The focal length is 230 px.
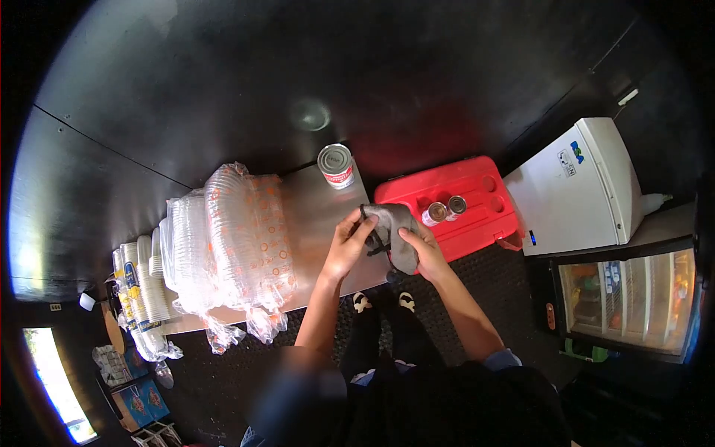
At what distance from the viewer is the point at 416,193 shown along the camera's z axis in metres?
0.910

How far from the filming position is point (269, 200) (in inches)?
19.30

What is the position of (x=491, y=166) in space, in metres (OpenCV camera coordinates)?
(0.617, -0.307, 0.941)

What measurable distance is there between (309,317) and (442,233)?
2.296 feet

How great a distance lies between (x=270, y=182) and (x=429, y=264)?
39.8 cm

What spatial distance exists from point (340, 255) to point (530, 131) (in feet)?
3.379

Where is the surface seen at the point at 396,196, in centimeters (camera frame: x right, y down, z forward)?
(13.9, -13.7, 90.3)

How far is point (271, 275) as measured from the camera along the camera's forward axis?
1.496 ft

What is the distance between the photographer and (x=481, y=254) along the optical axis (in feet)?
4.216

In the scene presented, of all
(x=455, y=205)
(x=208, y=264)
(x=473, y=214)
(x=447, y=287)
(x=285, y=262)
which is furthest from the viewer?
(x=473, y=214)

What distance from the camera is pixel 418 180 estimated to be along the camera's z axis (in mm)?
923

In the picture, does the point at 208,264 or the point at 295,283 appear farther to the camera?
the point at 295,283

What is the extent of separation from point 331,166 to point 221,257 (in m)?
0.293

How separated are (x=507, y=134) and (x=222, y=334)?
122.3 cm

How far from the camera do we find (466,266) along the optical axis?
1284mm

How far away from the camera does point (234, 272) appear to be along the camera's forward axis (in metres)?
0.373

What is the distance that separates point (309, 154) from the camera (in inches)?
21.88

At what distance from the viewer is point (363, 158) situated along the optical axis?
710 millimetres

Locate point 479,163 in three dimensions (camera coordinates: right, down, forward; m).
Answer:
(0.548, -0.312, 0.938)

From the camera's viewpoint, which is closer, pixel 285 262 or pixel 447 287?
pixel 447 287

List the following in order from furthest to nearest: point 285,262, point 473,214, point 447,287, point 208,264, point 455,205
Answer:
point 473,214, point 455,205, point 285,262, point 208,264, point 447,287

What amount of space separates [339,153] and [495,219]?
0.788m
